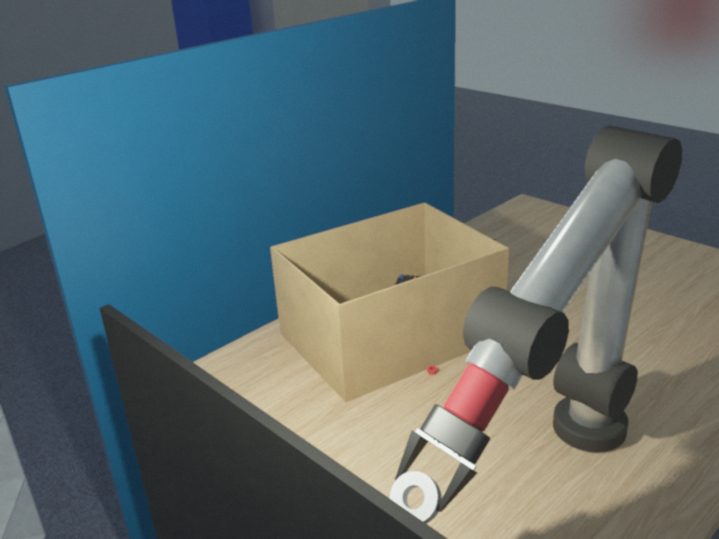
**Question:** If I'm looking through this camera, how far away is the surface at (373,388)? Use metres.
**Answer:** 1.46 metres

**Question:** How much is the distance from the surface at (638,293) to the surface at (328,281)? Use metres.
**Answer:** 0.74 metres

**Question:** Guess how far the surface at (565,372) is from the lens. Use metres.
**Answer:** 1.27 metres

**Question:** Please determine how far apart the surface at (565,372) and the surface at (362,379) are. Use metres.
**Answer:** 0.39 metres

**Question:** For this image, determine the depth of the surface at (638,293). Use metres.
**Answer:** 1.75 metres

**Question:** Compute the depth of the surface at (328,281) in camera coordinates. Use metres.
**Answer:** 1.68 metres

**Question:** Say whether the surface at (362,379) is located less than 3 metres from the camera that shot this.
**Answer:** yes

